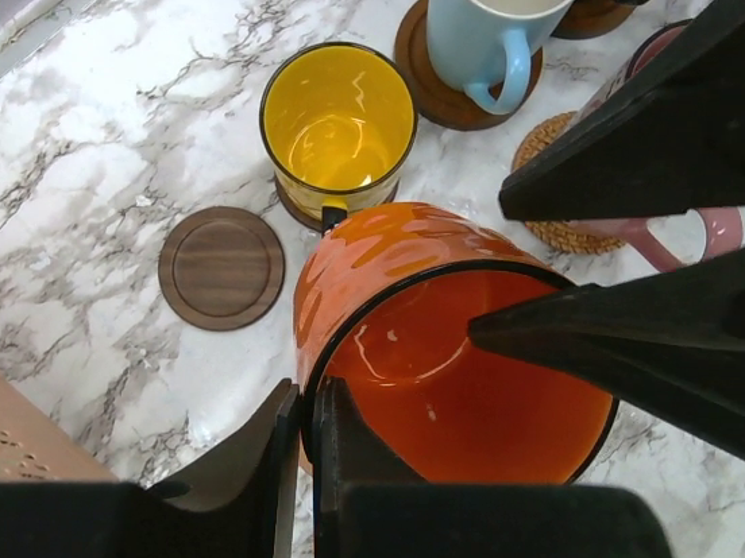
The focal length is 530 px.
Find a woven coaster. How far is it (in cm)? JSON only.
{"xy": [554, 233], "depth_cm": 38.0}
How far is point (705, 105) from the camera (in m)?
0.11
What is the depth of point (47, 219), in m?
0.38
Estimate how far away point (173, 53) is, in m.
0.40
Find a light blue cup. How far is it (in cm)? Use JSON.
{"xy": [485, 35], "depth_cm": 30.1}
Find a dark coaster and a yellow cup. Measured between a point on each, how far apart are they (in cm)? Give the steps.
Dark coaster: pixel (220, 258), depth ≈ 37.5 cm
Yellow cup: pixel (338, 119), depth ≈ 36.9 cm
Difference across the image ≈ 12.7 cm
Depth difference = 37.5 - 36.9 = 0.6 cm
Total distance = sqrt(difference across the image^2 + depth difference^2) = sqrt(12.7^2 + 0.6^2) = 12.7 cm
